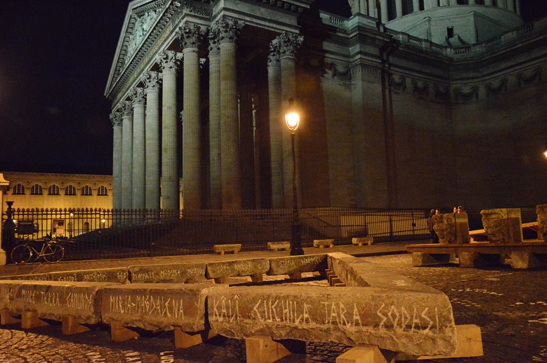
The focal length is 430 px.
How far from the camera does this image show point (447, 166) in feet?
133

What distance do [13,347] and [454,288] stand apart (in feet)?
24.1

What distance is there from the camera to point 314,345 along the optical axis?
5102mm

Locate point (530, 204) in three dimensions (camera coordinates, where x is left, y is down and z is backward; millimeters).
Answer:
(-21997, 1978, -37031)

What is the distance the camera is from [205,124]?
40.8m

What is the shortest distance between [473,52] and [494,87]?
4148 millimetres

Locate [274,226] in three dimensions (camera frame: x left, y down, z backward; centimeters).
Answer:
(-4, 226, -2153)

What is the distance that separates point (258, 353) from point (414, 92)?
1506 inches

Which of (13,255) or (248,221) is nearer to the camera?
(13,255)

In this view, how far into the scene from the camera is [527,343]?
4.77 metres

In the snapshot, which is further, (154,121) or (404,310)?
(154,121)

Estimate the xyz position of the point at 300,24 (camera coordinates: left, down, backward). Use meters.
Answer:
(-1.94, -11.23, -30.91)

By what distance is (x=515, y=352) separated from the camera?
14.7ft

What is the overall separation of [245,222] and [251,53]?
14.5 meters

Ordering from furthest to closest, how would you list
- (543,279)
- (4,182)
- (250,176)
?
(250,176) → (4,182) → (543,279)

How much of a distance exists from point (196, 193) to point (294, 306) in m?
22.9

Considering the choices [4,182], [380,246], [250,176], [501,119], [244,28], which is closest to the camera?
[4,182]

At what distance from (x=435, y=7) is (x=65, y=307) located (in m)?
50.6

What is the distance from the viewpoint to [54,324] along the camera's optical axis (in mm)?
6586

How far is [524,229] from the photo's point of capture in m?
14.5

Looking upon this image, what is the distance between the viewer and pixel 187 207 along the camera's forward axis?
26.2 m

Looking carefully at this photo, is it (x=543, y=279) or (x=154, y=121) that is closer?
(x=543, y=279)

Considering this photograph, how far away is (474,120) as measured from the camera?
41.3 meters
